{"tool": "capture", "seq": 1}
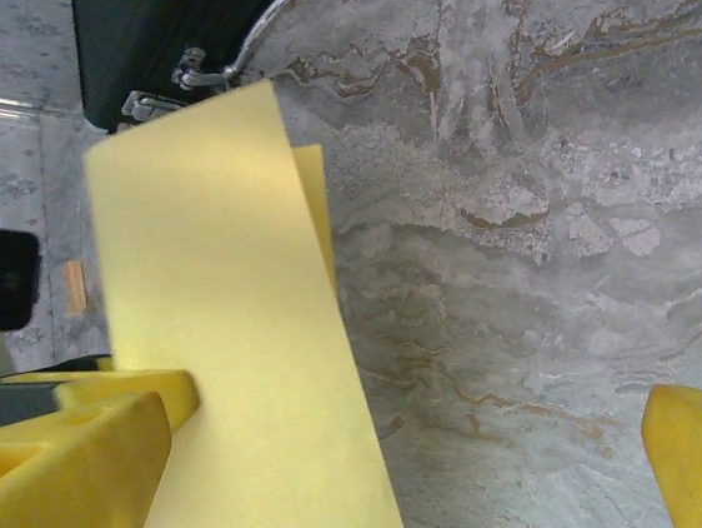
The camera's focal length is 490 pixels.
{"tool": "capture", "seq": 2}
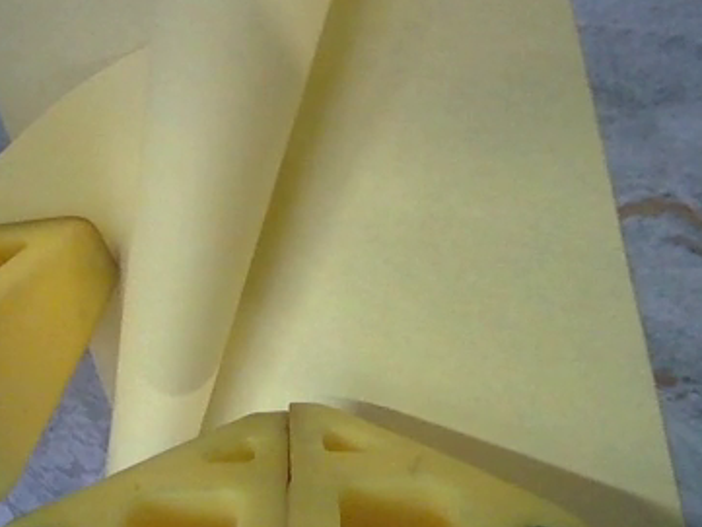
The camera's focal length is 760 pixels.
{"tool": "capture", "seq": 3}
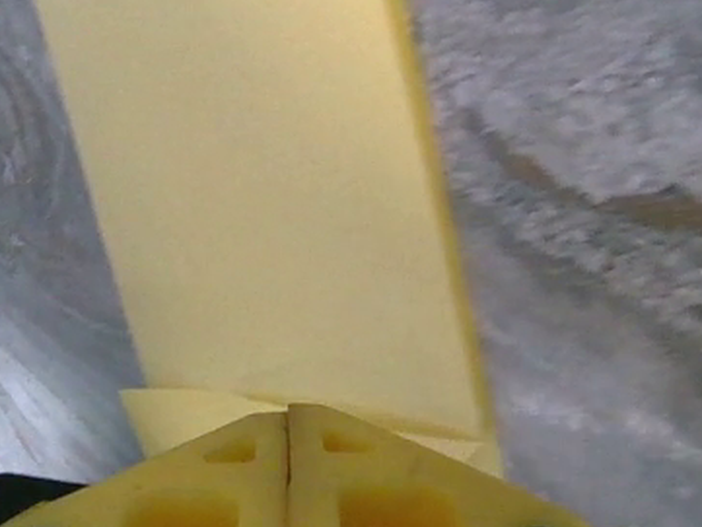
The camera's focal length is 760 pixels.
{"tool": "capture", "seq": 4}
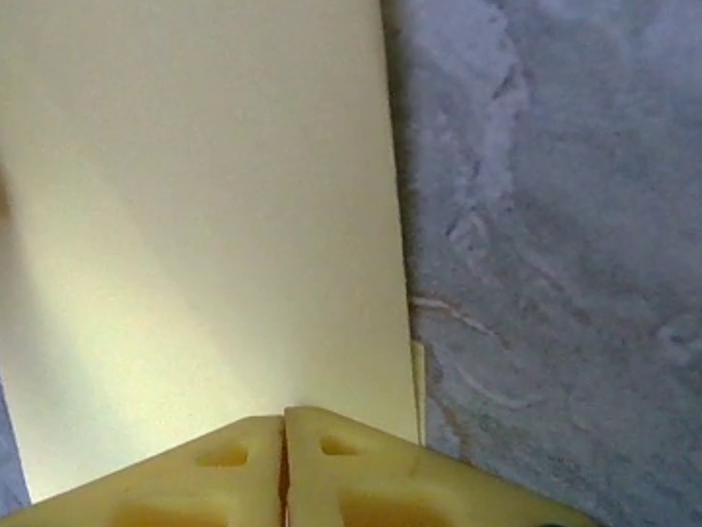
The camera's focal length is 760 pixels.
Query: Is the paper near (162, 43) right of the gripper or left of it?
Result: Left.
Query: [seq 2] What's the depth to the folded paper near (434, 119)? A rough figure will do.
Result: ~0.08 m.
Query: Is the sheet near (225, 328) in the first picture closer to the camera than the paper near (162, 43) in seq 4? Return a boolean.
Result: False
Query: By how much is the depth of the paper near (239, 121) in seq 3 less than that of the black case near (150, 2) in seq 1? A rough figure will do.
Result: 0.14 m.
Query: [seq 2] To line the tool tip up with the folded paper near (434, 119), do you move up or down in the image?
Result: Up.
